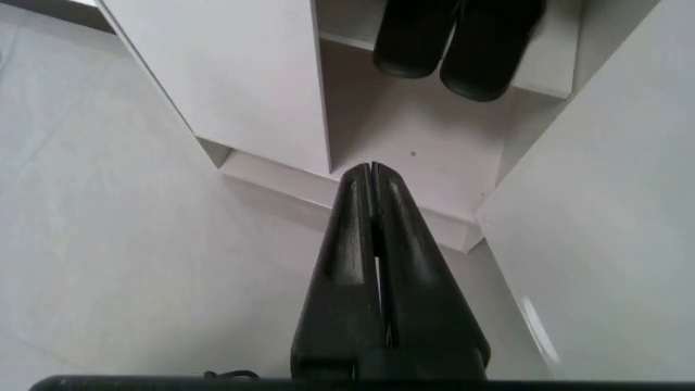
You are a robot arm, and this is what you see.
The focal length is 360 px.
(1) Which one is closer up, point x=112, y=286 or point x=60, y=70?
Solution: point x=112, y=286
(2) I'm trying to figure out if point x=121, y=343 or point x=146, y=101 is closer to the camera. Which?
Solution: point x=121, y=343
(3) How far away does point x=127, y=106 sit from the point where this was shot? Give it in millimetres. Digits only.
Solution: 922
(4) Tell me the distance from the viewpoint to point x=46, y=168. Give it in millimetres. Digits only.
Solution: 868
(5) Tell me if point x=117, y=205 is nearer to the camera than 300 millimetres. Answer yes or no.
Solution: No.
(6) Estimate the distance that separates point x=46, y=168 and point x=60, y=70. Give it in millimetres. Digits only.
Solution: 320
